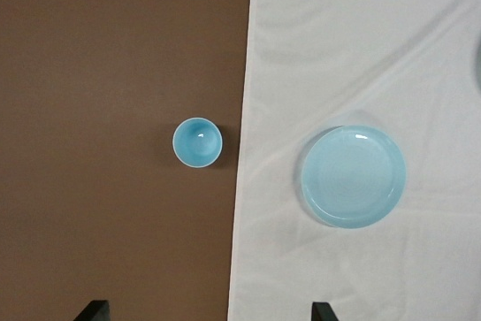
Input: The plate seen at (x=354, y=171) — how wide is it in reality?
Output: 186 mm
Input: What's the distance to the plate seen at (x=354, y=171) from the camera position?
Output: 610 mm
